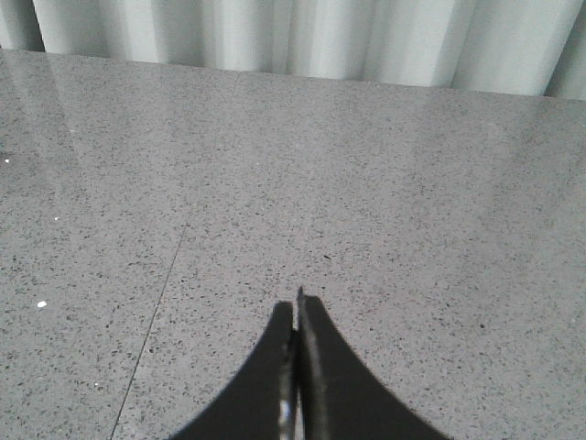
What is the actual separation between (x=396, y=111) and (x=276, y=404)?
56.0 centimetres

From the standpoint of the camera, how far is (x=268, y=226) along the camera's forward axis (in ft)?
1.307

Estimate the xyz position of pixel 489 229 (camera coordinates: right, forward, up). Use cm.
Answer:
(18.3, 41.7, -1.9)

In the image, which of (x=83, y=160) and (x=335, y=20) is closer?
(x=83, y=160)

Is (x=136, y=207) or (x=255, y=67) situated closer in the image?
(x=136, y=207)

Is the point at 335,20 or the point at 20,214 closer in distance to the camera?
the point at 20,214

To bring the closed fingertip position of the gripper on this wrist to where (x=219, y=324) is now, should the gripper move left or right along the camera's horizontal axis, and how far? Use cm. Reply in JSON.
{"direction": "left", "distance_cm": 5.3}

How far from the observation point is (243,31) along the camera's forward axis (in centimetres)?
61.9

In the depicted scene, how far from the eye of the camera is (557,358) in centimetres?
31.6

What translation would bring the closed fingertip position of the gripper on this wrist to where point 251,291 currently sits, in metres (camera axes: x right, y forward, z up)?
(-0.032, 0.225, -0.030)

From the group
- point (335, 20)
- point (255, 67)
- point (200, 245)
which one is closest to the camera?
point (200, 245)

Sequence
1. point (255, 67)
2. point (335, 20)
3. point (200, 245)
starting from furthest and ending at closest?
point (255, 67) > point (335, 20) > point (200, 245)

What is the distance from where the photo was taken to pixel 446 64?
2.116 feet

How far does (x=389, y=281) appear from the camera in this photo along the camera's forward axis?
14.12 inches

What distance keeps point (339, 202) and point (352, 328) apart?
14.3 centimetres

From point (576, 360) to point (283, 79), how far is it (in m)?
0.479

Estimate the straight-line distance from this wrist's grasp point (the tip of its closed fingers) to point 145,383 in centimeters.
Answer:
20.3

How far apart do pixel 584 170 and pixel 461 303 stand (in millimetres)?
280

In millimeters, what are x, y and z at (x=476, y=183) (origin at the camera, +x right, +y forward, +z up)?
(195, 474, 27)

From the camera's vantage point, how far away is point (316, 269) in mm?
363

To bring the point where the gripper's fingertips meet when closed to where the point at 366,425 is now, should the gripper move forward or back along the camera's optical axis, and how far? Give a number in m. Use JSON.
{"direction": "back", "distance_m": 0.053}

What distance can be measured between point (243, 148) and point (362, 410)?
44.1 centimetres

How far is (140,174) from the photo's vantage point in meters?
0.443

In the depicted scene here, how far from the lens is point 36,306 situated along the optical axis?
318 millimetres

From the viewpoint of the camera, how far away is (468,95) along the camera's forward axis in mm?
639

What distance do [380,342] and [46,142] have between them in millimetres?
390

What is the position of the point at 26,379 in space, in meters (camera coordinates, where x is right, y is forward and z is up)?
(-0.161, 0.278, -0.103)
